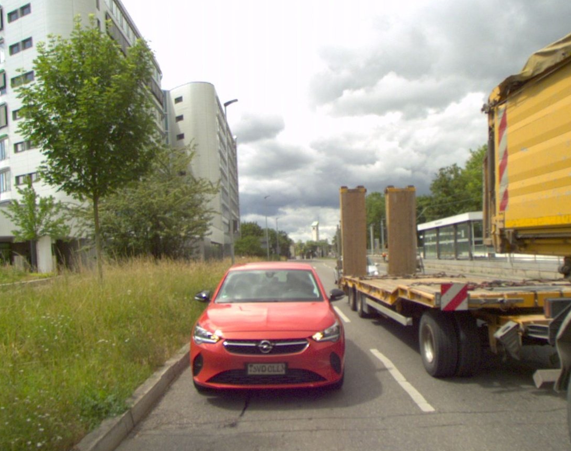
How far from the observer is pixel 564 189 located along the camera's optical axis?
8.77 ft

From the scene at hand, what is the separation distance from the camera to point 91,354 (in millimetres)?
5931

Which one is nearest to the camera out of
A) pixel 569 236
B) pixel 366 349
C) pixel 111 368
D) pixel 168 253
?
pixel 569 236

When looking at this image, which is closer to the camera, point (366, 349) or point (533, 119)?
point (533, 119)

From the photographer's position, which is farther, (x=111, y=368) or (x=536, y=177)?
(x=111, y=368)

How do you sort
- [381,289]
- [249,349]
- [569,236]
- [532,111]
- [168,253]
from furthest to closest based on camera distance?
[168,253] → [381,289] → [249,349] → [532,111] → [569,236]

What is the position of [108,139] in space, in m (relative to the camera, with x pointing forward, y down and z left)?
(11.22, -1.96, 4.08)

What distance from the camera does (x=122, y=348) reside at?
6.46 meters

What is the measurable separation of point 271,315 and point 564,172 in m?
3.63

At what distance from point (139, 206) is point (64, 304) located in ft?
44.0

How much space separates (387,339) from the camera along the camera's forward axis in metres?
8.97

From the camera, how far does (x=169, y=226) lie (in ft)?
63.2

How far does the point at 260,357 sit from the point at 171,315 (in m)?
4.11

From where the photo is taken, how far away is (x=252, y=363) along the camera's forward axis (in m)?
4.69

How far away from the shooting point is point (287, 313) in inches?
229

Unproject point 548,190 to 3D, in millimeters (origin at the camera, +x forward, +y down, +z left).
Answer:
(2863, -201, -1570)

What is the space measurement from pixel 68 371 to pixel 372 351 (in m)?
4.68

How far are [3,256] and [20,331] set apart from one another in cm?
4267

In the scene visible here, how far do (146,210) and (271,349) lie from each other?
15205mm

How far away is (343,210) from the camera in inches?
568

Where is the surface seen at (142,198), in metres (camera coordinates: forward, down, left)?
(19.16, -1.03, 5.67)

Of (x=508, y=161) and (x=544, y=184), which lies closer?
(x=544, y=184)

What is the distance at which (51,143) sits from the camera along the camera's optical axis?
37.6ft
